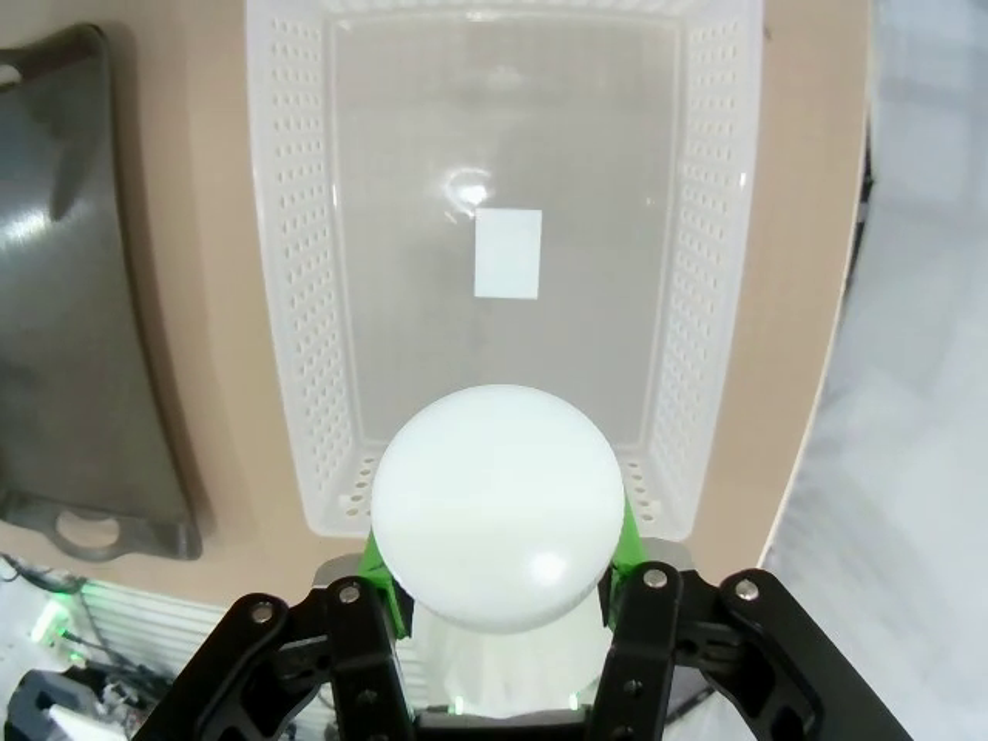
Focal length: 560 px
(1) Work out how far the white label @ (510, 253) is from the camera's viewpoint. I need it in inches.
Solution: That's 11.8 in.
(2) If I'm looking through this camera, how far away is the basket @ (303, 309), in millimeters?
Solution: I'd estimate 261 mm.
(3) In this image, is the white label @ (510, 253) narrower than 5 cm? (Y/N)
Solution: Y
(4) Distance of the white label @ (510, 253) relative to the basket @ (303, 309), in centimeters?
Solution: Roughly 11.4 cm in a straight line.
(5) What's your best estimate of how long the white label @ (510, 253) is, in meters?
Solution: Maybe 0.050 m.
